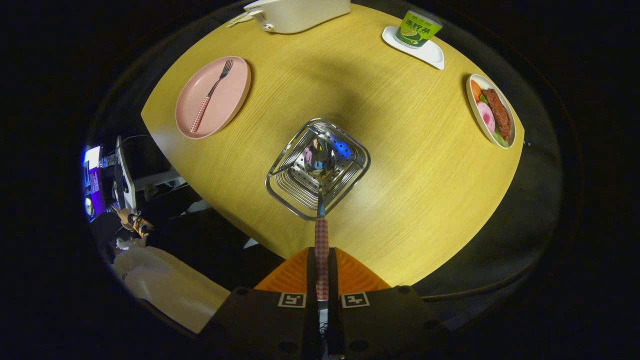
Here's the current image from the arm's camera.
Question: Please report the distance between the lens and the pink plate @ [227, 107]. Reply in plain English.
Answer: That's 22.6 cm.

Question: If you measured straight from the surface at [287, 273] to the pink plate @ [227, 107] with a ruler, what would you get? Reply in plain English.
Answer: Looks like 30.7 cm.

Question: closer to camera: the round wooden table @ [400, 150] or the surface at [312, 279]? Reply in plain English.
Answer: The surface at [312, 279], by the look of it.

